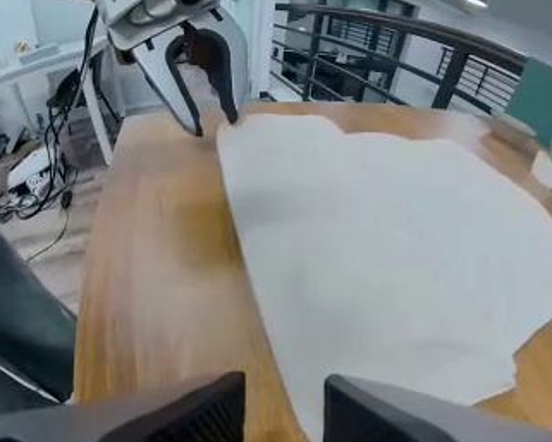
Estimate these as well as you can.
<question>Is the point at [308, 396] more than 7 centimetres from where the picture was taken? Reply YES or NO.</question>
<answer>YES.</answer>
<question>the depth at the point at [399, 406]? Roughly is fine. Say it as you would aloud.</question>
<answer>Six centimetres.</answer>
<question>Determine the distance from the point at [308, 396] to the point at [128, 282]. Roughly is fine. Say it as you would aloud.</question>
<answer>Fourteen centimetres.</answer>
